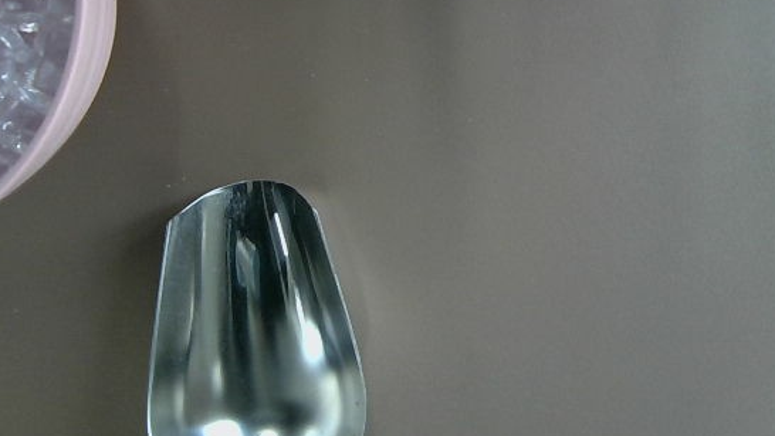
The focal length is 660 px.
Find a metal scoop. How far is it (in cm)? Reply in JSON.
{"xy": [256, 368], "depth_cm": 30.3}
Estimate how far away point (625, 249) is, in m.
0.328
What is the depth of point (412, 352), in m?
0.330
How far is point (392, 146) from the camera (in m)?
0.323
